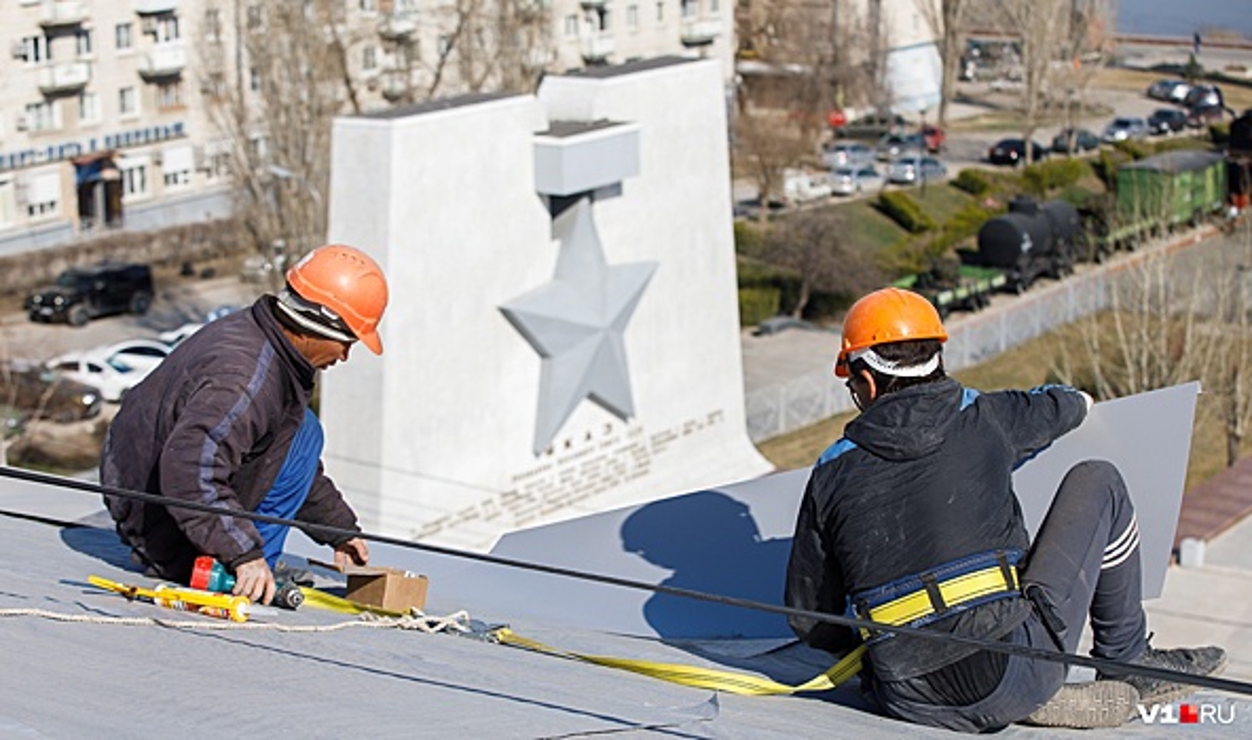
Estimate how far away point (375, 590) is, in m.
4.65
